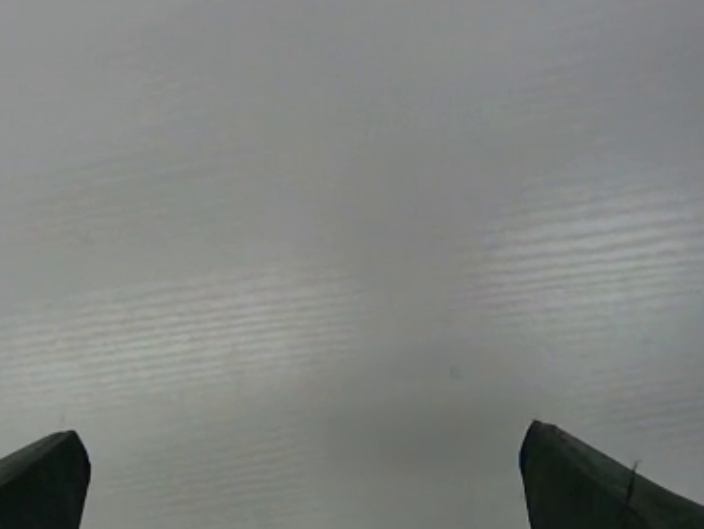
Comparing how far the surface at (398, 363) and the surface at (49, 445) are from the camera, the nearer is the surface at (49, 445).
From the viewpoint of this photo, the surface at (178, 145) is 27.0 cm away.
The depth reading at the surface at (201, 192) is 26.7 cm.
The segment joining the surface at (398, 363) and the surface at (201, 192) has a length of 9.0 cm.
